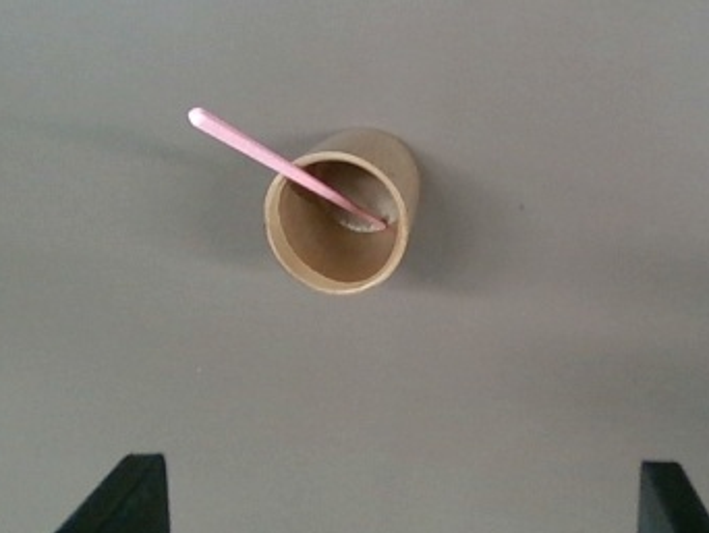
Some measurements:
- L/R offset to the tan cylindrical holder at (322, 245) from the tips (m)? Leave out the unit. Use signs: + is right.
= -0.075
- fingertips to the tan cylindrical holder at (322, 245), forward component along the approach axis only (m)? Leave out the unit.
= 0.342
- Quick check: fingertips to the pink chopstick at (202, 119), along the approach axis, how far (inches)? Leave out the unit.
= 8.1
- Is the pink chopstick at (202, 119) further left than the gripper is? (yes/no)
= Yes.
